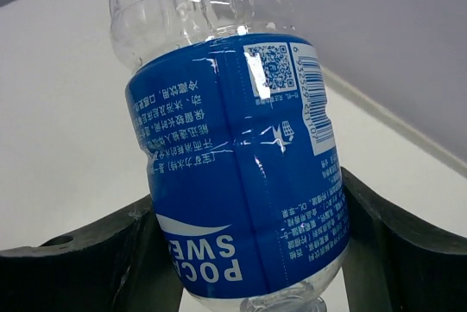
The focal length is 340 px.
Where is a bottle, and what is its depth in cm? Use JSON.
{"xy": [227, 96], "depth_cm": 8.8}
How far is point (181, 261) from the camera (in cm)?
9.6
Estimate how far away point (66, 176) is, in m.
0.42
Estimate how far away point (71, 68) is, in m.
0.51
